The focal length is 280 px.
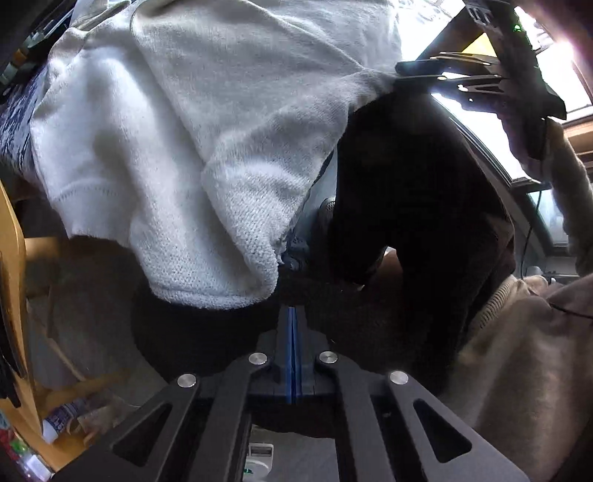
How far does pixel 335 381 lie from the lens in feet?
0.223

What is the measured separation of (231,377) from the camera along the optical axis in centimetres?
6.6

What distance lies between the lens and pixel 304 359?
0.078 m

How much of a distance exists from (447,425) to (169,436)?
0.220ft

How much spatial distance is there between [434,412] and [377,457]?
0.023 metres

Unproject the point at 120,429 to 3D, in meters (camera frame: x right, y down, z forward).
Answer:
(-0.044, 0.044, 0.042)

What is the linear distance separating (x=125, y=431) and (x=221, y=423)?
26mm

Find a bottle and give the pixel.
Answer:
[63, 415]

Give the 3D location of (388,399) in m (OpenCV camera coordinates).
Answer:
(0.024, 0.039, 0.060)

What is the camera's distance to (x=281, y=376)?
0.072 m

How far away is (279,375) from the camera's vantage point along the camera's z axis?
2.84 inches

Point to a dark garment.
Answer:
[408, 185]

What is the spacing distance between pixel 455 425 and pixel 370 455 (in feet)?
0.081

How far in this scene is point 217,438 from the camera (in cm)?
4.5

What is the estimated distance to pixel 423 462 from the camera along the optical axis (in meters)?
0.037

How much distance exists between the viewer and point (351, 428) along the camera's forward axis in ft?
0.159

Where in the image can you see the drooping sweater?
(185,148)
